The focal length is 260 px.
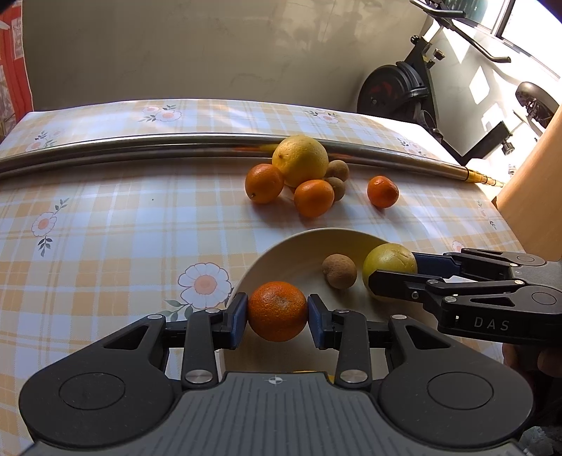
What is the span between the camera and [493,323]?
93mm

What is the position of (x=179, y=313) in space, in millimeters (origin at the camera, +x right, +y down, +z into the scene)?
(-70, 55, 173)

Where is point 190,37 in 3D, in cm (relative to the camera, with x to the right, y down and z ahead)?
(-41.5, -96.7, 94.8)

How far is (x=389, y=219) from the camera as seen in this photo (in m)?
0.288

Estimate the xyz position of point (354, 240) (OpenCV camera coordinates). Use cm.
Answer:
(6.7, 0.3, 22.0)

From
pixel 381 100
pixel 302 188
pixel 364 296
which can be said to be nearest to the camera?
pixel 364 296

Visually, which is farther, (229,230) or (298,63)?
(298,63)

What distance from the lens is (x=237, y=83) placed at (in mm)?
1215

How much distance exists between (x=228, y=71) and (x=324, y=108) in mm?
621

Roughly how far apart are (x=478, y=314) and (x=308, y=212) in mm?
174

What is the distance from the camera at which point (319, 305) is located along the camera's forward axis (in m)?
0.127

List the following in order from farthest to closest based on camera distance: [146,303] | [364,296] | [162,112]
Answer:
[162,112]
[364,296]
[146,303]

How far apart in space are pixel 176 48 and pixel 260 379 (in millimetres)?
1412

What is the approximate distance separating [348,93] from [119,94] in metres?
1.322

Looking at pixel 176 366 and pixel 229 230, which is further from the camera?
pixel 229 230

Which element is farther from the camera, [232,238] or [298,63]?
[298,63]

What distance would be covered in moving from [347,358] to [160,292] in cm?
15.5

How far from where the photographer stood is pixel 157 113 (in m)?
0.334

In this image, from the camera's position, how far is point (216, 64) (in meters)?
1.102

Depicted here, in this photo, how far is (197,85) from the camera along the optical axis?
1167mm

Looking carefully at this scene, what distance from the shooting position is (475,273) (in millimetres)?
169

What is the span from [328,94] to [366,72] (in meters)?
0.285

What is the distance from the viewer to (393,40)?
111.9cm
